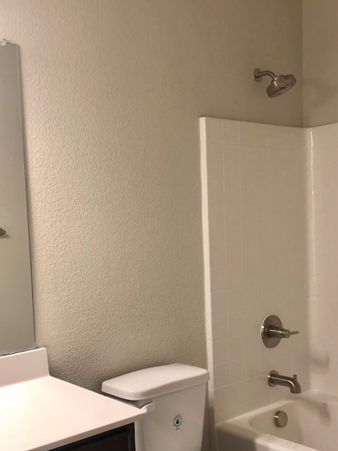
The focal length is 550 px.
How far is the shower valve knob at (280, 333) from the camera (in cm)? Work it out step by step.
Endpoints: (267, 348), (296, 330)
Real size: about 16.3 cm
Size in pixels = sqrt((296 - 267)^2 + (348 - 330)^2) = 34 px
Depth = focal length * real size / size in pixels = 550 * 16.3 / 34 = 263.7 cm
